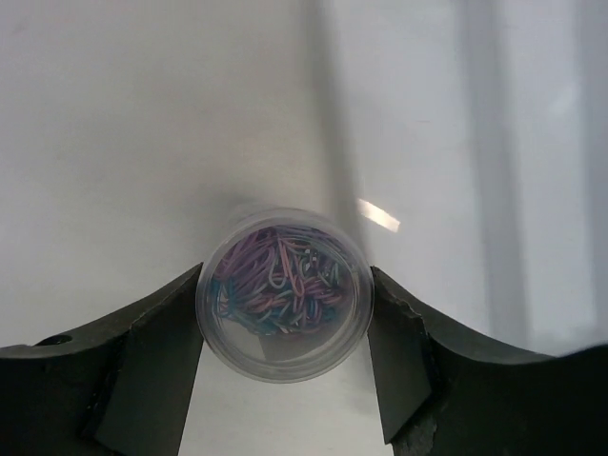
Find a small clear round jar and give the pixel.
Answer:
(283,293)

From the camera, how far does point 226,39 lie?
21.6 centimetres

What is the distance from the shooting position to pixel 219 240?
228 mm

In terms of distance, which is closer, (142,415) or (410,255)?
(142,415)

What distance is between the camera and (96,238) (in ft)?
0.714

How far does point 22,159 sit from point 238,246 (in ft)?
0.529

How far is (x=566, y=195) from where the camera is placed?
0.255 meters

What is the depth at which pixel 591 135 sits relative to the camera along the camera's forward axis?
0.828ft

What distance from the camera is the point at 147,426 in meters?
0.088

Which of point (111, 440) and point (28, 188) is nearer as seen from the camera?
point (111, 440)

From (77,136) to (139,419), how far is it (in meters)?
0.183

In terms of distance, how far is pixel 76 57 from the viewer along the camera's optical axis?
0.677 feet

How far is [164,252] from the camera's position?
0.735ft

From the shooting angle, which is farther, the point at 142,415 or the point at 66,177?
the point at 66,177

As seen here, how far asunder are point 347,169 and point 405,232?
0.184ft

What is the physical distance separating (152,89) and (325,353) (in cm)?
17.6

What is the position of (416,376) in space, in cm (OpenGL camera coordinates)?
(2.5, -3.3, -8.2)

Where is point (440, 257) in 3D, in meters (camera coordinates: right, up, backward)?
(0.091, -0.020, -0.248)
